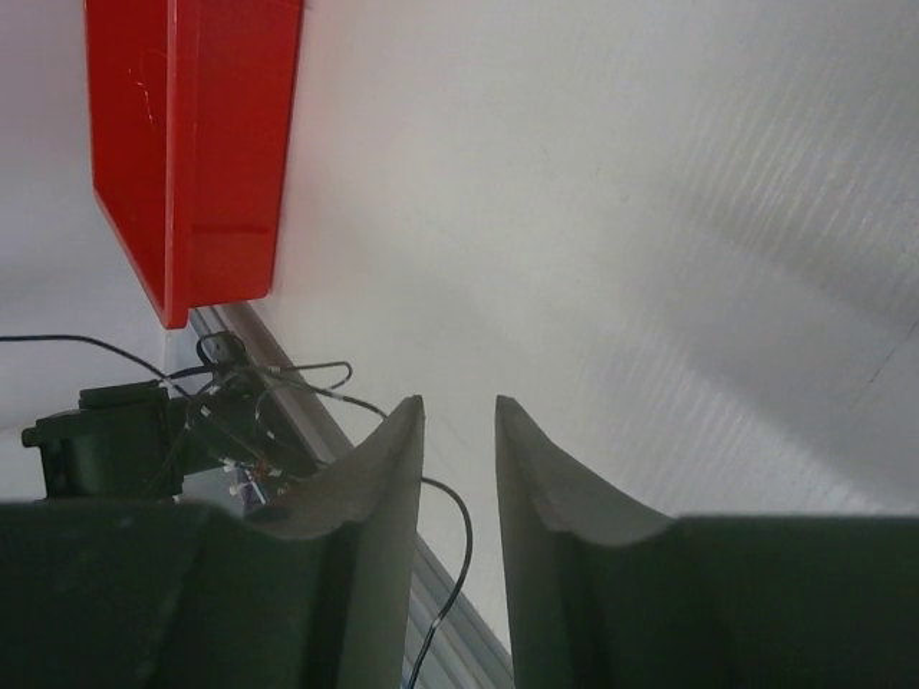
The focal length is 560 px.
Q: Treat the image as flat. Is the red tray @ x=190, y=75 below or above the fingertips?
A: above
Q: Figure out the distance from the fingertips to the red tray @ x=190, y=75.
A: 28.2 centimeters
